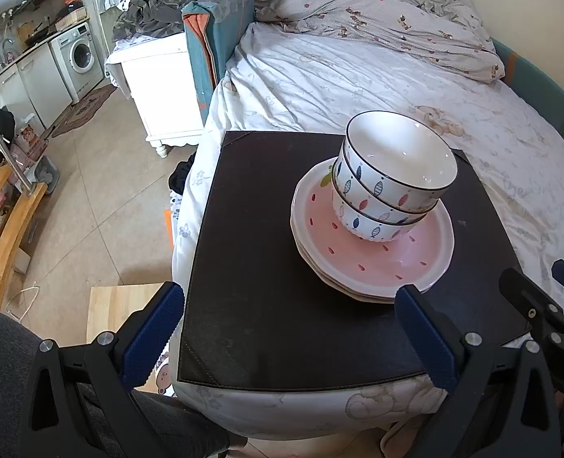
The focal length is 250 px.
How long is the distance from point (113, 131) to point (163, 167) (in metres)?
0.681

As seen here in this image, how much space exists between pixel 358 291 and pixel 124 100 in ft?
6.969

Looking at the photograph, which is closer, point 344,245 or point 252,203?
point 344,245

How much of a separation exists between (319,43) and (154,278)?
1.074m

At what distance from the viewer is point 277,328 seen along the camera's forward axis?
24.1 cm

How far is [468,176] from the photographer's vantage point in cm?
37.6

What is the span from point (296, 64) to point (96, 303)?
2.963 feet

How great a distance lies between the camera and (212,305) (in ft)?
0.831

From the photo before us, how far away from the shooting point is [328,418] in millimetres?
191

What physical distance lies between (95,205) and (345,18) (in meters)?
1.461

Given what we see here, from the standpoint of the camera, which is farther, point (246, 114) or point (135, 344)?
point (246, 114)

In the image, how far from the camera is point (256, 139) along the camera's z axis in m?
0.408

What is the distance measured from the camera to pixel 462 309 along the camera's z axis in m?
0.242

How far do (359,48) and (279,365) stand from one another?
1.045 m

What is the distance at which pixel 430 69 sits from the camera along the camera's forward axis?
2.268 ft

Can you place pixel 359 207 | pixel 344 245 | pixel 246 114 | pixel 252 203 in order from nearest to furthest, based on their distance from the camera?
pixel 359 207, pixel 344 245, pixel 252 203, pixel 246 114

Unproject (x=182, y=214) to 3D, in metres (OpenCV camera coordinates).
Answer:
(-0.142, -0.020, 0.339)

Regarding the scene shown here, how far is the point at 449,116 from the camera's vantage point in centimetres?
47.6

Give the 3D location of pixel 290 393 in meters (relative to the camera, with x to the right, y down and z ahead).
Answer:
(0.007, 0.160, 0.204)

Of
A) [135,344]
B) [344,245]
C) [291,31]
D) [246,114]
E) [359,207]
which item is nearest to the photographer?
[135,344]

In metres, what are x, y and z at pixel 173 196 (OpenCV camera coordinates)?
(-0.329, -0.095, 0.699)

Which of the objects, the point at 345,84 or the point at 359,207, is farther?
the point at 345,84

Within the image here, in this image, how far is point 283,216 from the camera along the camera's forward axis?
32.0 cm
